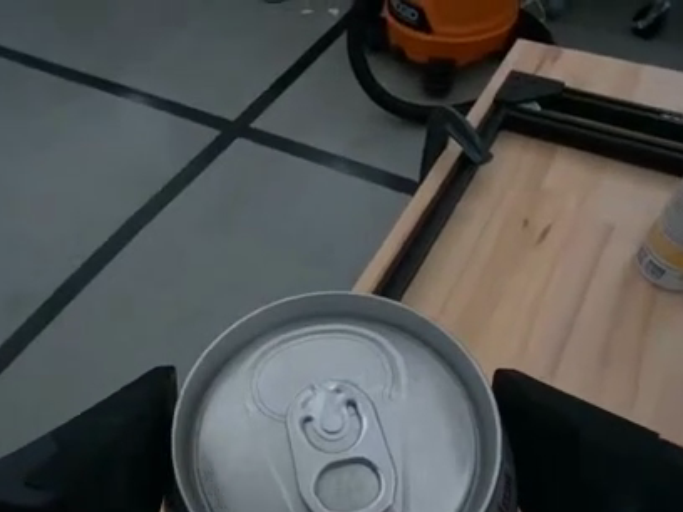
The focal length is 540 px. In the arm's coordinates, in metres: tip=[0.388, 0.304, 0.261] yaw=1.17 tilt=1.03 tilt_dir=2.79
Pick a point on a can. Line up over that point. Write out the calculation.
Can: at (345, 496)
Spot straight below the gripper: (348, 400)
Offset right in the image ≈ -0.001 m
Offset up in the image ≈ -0.023 m
Image right, in the arm's axes = (cos(yaw), sin(yaw)) = (cos(1.17), sin(1.17)) = (0.390, 0.921)
Image up, in the arm's axes = (-sin(yaw), cos(yaw)) = (-0.921, 0.390)
Move = offset right · image right + offset up · image up = -0.001 · (0.390, 0.921) + (-0.023) · (-0.921, 0.390) = (0.021, -0.010) m
New position = tip + move = (0.388, 0.304) + (0.021, -0.010) = (0.409, 0.294) m
Length of the move = √(0.021² + (-0.010)²) = 0.023 m
Already lined up (within 0.02 m)? 0.023 ≥ 0.02, so no
